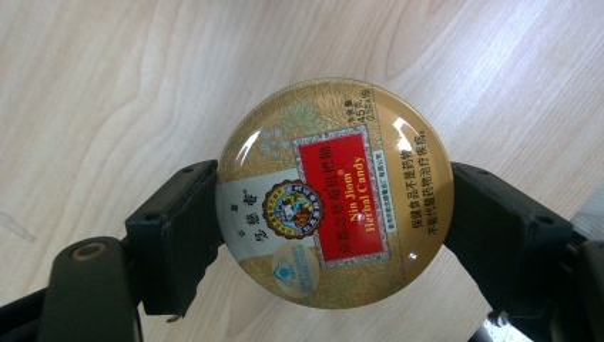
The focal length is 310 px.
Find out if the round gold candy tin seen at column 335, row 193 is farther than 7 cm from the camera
Yes.
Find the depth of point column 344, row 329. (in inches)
7.4 in.
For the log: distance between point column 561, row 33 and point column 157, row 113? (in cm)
21.9 cm.
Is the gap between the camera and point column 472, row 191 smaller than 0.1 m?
Yes.
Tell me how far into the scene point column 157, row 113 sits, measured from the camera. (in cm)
18.0 cm.
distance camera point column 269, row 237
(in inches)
3.6 in.
